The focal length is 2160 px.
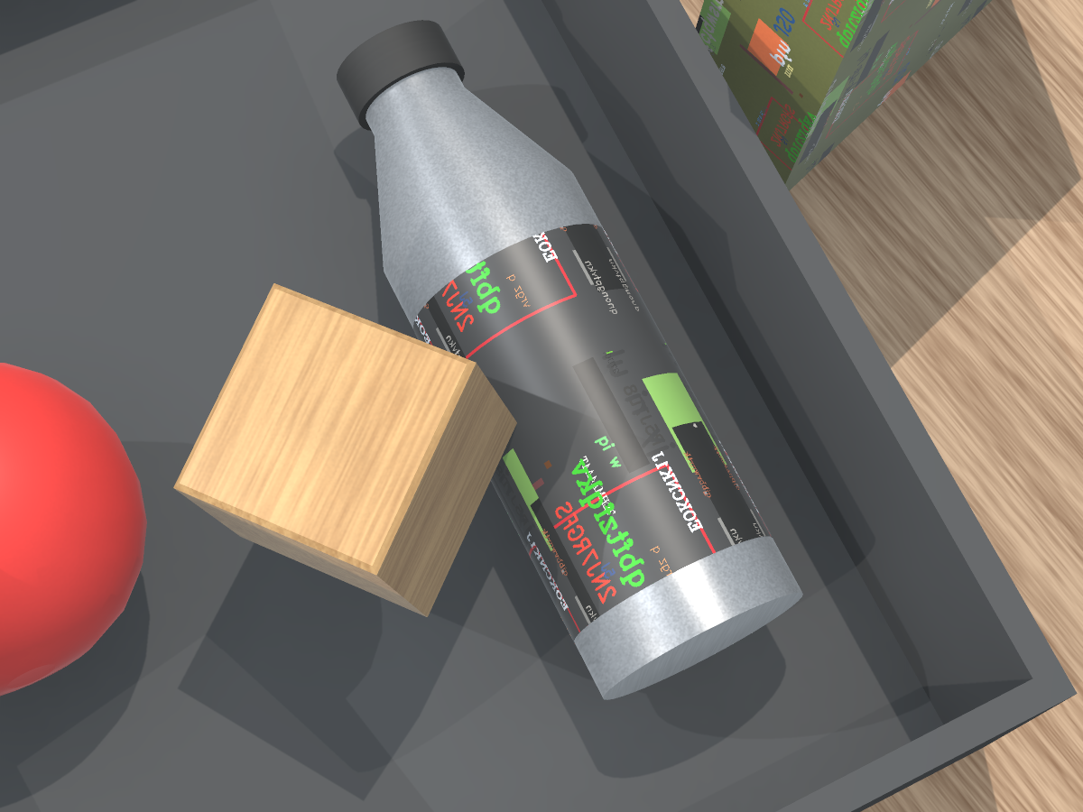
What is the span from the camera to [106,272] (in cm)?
55.7

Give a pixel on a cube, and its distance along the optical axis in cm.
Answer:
[349, 448], 45.8 cm

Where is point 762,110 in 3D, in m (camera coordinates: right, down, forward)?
(0.056, -0.075, 0.549)

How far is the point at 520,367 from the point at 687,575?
63 mm

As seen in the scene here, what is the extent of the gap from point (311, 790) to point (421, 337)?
11.3 cm

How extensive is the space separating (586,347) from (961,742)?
12.4 centimetres

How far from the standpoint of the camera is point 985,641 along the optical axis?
19.14 inches

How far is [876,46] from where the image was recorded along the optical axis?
522 mm

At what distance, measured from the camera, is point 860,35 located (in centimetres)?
49.6

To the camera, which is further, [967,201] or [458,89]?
[967,201]

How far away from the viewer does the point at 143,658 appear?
20.76 inches

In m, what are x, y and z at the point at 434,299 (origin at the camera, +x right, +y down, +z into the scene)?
(-0.026, -0.025, 0.517)

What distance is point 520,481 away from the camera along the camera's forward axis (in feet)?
1.66

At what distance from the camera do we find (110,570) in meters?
0.48

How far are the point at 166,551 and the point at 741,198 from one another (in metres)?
0.17

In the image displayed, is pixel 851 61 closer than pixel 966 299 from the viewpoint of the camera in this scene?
Yes

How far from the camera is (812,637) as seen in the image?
54.2 cm

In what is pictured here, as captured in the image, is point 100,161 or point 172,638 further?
point 100,161
